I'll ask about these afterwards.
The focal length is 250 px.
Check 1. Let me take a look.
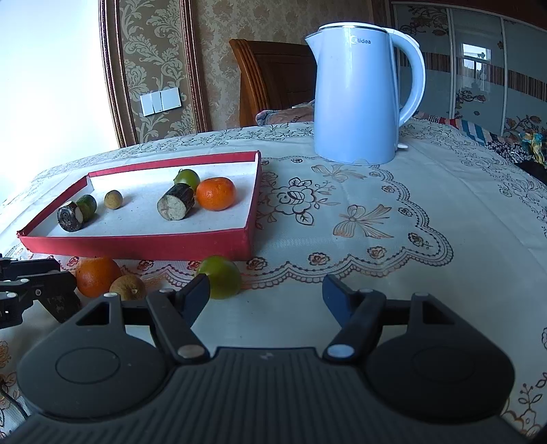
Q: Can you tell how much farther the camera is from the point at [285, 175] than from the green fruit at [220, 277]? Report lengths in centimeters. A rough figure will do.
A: 19 cm.
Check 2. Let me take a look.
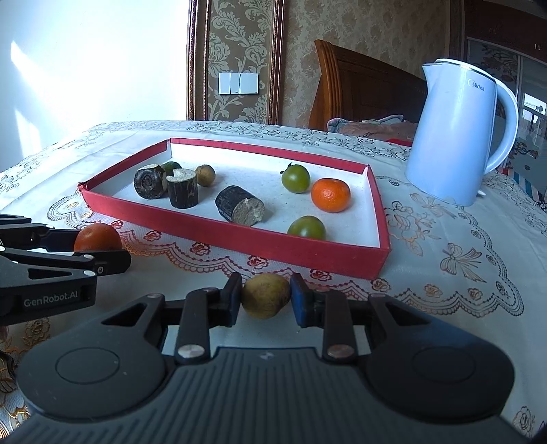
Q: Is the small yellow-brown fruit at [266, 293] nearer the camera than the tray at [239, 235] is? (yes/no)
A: Yes.
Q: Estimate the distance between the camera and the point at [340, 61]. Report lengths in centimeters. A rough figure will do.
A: 108 cm.
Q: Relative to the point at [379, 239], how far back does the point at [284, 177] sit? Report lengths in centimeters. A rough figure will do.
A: 10 cm.
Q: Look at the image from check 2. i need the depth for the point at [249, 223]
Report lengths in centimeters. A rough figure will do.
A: 24 cm.
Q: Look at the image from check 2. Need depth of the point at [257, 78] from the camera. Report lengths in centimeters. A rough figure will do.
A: 95 cm.
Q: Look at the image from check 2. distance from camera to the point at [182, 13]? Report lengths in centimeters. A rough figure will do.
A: 67 cm.
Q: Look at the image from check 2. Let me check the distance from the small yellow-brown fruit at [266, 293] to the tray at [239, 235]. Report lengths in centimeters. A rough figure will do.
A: 8 cm.
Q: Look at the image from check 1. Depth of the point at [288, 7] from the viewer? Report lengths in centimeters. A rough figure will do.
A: 121 cm.
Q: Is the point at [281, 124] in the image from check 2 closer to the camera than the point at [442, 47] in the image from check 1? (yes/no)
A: Yes.
